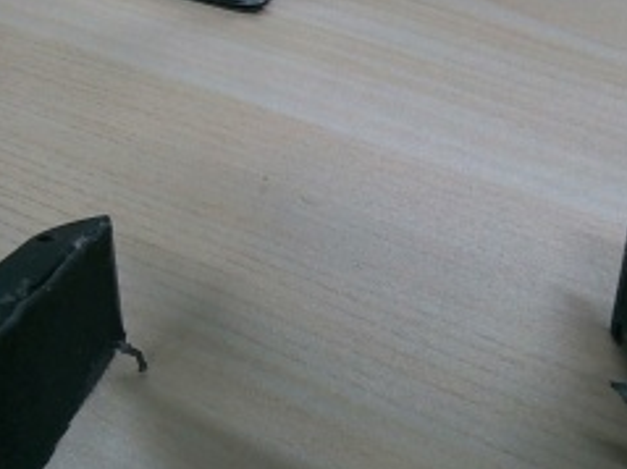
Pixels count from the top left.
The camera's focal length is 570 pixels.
Q: What's the z-distance of the spot at (x=261, y=360) from the camera in inches? Digits only.
A: 4.1
Q: I'd like the distance from the camera to the spot at (x=578, y=14). Report lengths in inches. Digits only.
A: 5.3
Q: depth from camera for the spot at (x=344, y=51)
Report lengths in inches. Digits only.
A: 5.3
Q: What is the distance between the camera and the spot at (x=114, y=221) in inches? Digits only.
A: 4.7
Q: Check whether the distance from the camera to the spot at (x=216, y=221) exceeds 3 inches.
A: yes
Q: How much is the distance from the spot at (x=578, y=14) to the spot at (x=261, y=360) in inches? Digits only.
A: 4.4
Q: how far away is the spot at (x=518, y=200) from the camera in this shot
Report lengths in inches. Digits only.
A: 4.5
